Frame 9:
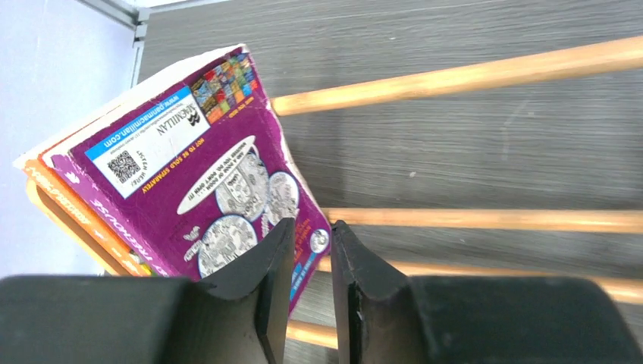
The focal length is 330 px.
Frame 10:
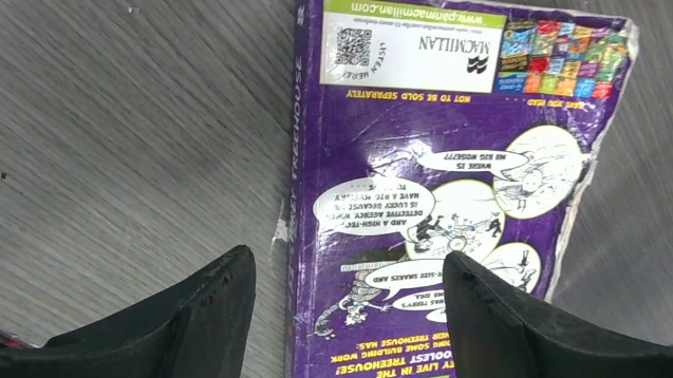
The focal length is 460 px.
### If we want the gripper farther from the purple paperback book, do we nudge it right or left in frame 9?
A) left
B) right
B) right

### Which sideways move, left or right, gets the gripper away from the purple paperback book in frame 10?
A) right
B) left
B) left

